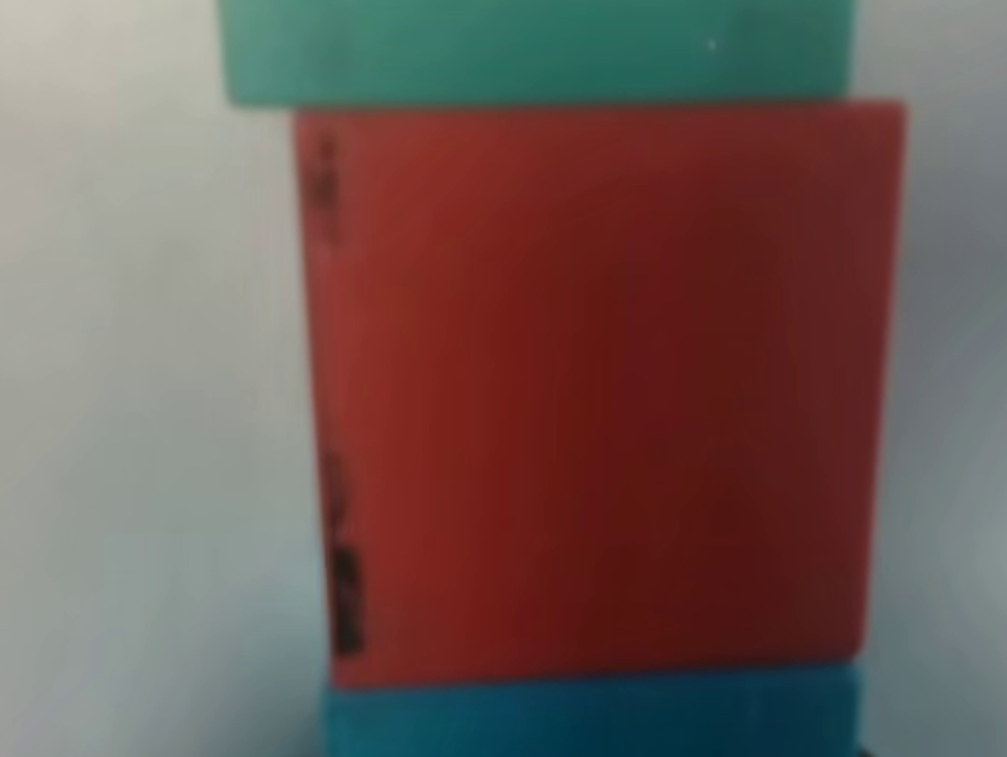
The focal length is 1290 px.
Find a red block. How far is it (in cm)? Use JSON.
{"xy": [600, 334], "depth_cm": 9.0}
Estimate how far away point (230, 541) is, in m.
0.120
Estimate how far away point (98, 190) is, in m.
0.113
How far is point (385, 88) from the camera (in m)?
0.085
